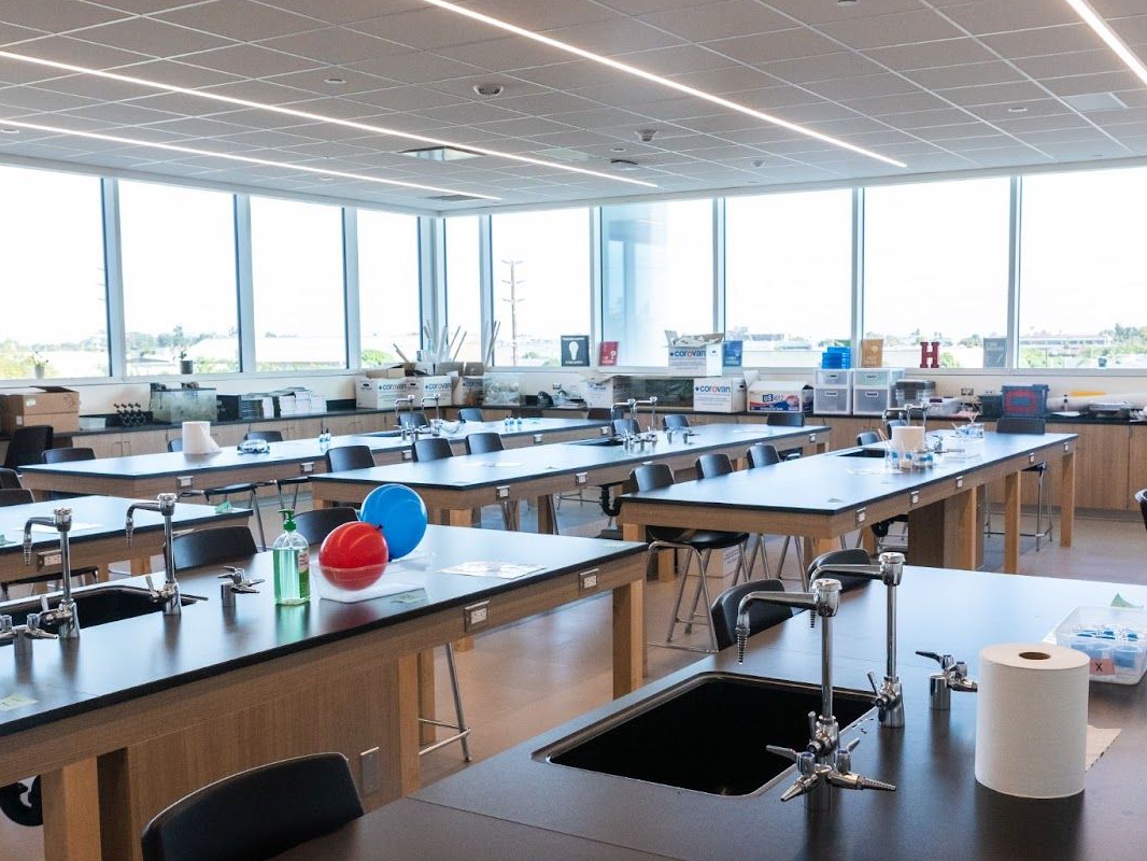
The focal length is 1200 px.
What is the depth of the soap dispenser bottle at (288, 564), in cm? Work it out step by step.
Edge pixels: (288, 510), (292, 605)
Actual size ≈ 23.6 cm
Apparent size = √((292 - 288)² + (605 - 510)²) = 95 px
Depth = focal length · actual size / apparent size = 1200 · 23.6 / 95 = 298.1 cm
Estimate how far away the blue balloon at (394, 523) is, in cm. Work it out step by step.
Edge pixels: (375, 488), (418, 546)
Actual size ≈ 21.3 cm
Apparent size = √((418 - 375)² + (546 - 488)²) = 72 px
Depth = focal length · actual size / apparent size = 1200 · 21.3 / 72 = 355.0 cm
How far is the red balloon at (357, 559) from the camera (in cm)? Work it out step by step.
Edge pixels: (317, 555), (389, 555)
Actual size ≈ 19.7 cm
Apparent size = 389 - 317 = 72 px
Depth = focal length · actual size / apparent size = 1200 · 19.7 / 72 = 328.3 cm
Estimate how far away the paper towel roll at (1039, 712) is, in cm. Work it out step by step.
Edge pixels: (1036, 643), (1036, 800)
Actual size ≈ 21.9 cm
Apparent size = 800 - 643 = 157 px
Depth = focal length · actual size / apparent size = 1200 · 21.9 / 157 = 167.4 cm
